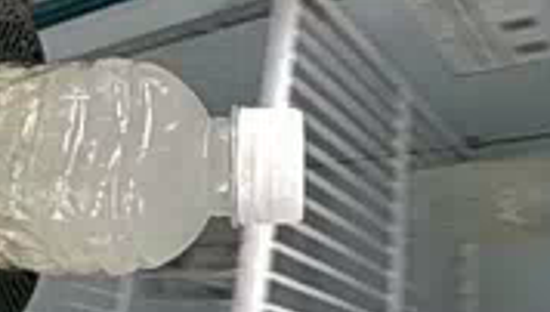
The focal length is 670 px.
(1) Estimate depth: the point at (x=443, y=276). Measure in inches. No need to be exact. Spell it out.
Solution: Twenty-four inches.
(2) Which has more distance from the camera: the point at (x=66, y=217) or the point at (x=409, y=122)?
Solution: The point at (x=409, y=122).
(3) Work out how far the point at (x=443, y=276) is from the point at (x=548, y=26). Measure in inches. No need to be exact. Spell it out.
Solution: Ten inches.
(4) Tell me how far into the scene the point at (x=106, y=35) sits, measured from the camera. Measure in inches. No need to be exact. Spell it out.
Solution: Twenty-one inches.
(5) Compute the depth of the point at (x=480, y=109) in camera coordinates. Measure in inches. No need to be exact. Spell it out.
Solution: Twenty-three inches.
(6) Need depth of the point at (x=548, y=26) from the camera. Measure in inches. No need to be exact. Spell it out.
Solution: Eighteen inches.
